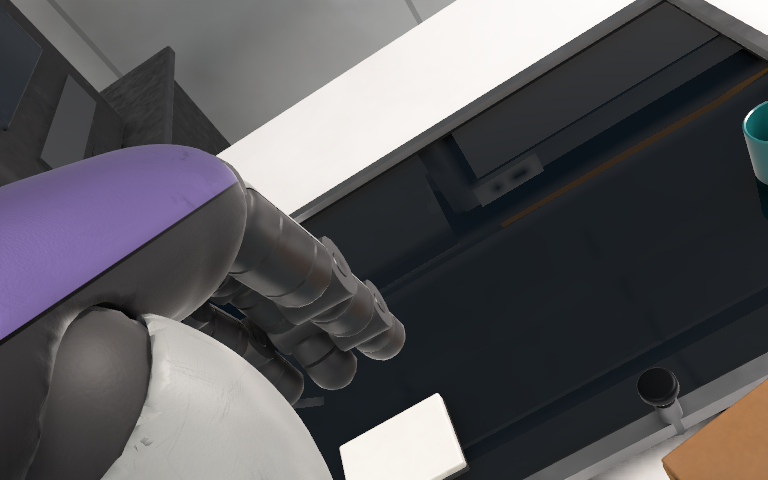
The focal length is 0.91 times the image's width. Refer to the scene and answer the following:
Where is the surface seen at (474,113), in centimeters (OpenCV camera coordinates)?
(15.3, -21.4, 118.6)

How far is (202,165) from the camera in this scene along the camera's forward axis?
192 mm

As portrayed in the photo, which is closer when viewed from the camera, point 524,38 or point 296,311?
point 296,311

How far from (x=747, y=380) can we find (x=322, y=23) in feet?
8.716

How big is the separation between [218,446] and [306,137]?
136.6 cm

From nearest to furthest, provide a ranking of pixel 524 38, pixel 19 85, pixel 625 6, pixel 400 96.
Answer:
pixel 625 6, pixel 524 38, pixel 400 96, pixel 19 85

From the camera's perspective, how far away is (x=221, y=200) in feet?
0.618

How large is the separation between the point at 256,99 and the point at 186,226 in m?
3.099

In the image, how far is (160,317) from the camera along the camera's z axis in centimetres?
13.8

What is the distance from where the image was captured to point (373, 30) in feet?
10.116

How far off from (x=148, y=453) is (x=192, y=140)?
219.9 centimetres

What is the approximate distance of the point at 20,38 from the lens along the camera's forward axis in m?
1.692

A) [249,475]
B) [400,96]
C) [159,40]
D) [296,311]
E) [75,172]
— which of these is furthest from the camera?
[159,40]

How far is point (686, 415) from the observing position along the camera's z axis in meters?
0.666

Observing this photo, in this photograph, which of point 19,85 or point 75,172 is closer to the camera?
point 75,172

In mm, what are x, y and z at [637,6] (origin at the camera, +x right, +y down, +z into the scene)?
(411, -379, 1135)

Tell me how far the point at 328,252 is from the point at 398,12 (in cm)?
295.7

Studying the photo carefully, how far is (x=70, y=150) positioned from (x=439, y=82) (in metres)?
0.881

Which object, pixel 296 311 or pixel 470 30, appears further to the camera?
pixel 470 30

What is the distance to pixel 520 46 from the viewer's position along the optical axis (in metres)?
1.279

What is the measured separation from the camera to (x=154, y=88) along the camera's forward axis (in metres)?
2.141

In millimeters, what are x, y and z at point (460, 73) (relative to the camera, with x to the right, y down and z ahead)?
(144, -314, 1321)

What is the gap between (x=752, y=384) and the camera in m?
0.657
